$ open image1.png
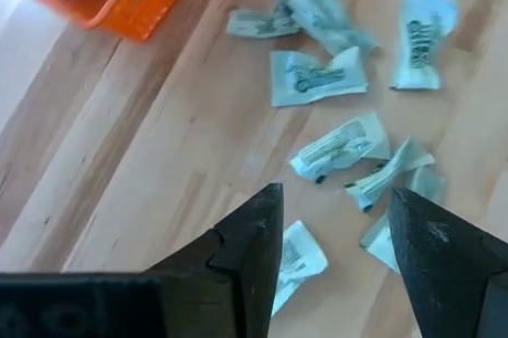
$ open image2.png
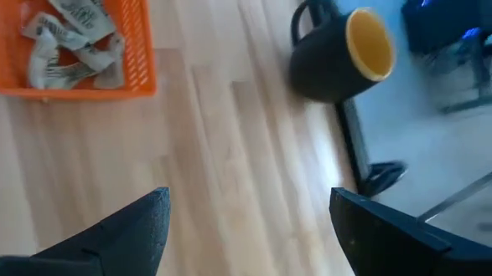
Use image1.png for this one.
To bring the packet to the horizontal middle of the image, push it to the left.
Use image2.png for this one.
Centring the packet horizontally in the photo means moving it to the right.
